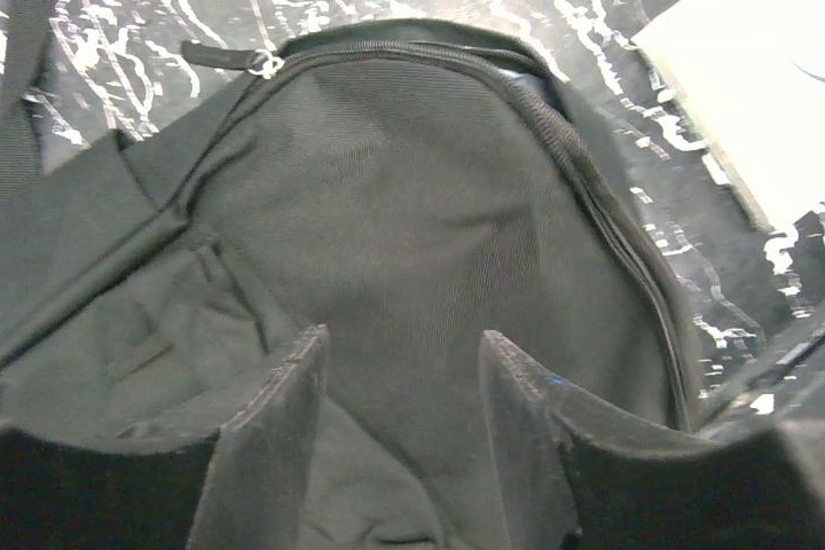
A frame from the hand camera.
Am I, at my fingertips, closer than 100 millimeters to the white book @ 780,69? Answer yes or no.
No.
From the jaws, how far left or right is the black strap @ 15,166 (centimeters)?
Left: 22.8 centimeters.
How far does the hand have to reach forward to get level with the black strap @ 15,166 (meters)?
0.152 meters.
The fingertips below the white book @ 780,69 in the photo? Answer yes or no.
Yes.
